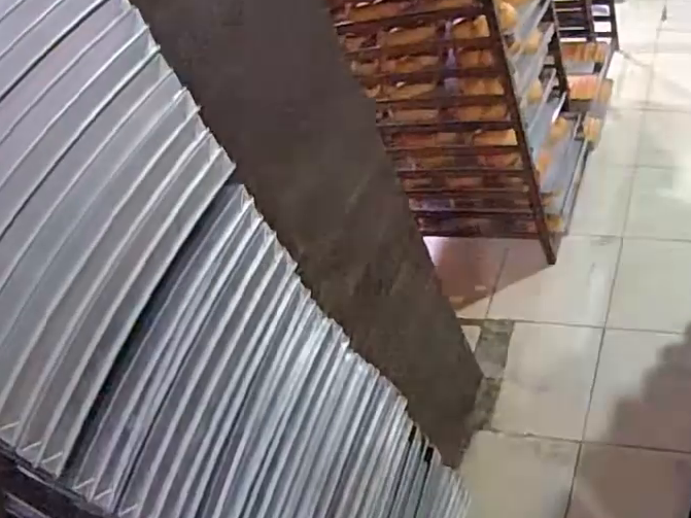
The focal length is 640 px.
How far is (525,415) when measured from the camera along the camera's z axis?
173.3cm

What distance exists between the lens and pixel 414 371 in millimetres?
1458

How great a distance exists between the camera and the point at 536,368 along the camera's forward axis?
1852 mm

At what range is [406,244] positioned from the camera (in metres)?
1.37

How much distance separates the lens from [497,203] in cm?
213.7
